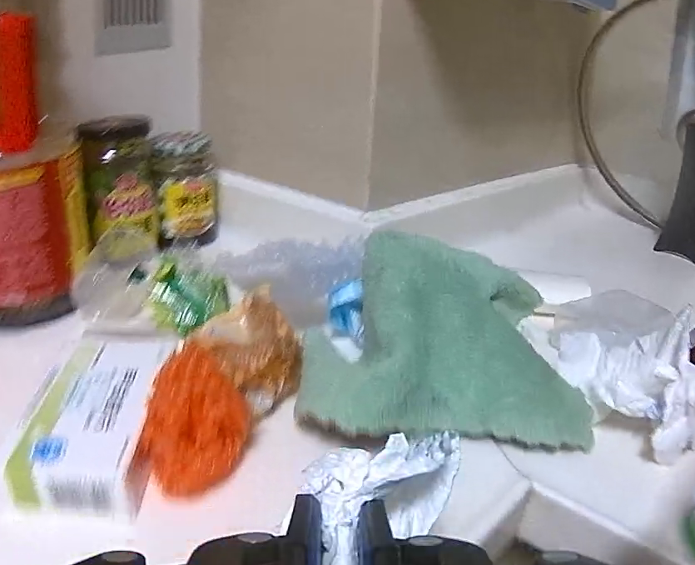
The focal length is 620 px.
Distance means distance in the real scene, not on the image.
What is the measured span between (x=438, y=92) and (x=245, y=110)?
17.9 cm

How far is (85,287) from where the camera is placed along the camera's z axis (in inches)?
16.18

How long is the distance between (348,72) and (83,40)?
0.797 ft

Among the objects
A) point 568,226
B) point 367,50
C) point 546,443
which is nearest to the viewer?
point 546,443

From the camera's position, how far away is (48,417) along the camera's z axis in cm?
28.2

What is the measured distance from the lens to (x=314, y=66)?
49.0cm

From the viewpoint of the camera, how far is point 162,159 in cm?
52.9

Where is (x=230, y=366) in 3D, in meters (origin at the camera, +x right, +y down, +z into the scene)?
(-0.060, 0.042, 0.309)

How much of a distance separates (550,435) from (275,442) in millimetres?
147

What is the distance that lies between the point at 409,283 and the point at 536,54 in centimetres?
43.3

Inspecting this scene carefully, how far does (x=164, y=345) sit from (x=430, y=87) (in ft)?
1.011

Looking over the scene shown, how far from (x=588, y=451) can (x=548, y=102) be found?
48.6cm

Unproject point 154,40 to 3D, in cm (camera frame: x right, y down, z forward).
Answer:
(-18.3, -23.7, 54.8)

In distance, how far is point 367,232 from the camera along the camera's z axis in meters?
0.486

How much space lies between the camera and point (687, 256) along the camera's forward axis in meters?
0.657

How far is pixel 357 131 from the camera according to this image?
480 millimetres

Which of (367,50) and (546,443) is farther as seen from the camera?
(367,50)

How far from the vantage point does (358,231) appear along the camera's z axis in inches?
19.29

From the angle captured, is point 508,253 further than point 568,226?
No

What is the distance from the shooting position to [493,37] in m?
0.556

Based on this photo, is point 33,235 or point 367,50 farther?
point 367,50

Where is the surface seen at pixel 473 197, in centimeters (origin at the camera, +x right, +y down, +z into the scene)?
(12.1, -8.5, 59.3)

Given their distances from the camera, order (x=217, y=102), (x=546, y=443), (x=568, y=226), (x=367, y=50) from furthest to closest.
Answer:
(x=568, y=226), (x=217, y=102), (x=367, y=50), (x=546, y=443)
